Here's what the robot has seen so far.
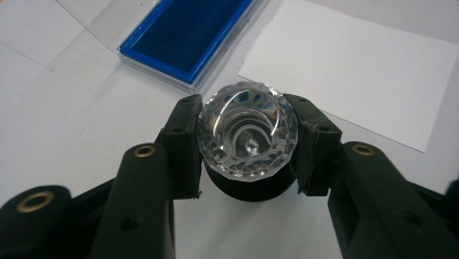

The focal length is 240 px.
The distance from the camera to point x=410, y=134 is 0.166 m.
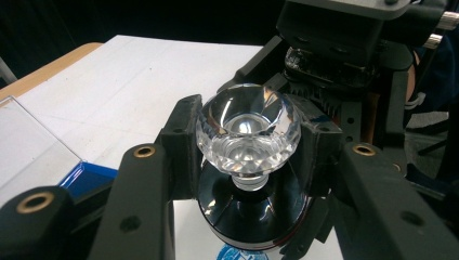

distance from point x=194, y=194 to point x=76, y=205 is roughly 0.037 m
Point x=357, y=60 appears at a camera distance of 0.117 m.
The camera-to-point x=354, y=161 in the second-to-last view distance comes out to 0.071 m.
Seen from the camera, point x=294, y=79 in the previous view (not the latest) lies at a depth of 0.196 m.
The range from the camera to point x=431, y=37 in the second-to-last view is 0.194 m.
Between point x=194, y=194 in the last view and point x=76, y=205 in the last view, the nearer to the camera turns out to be point x=76, y=205 in the last view.
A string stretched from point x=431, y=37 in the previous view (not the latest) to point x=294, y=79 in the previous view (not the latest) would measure 0.120 m.
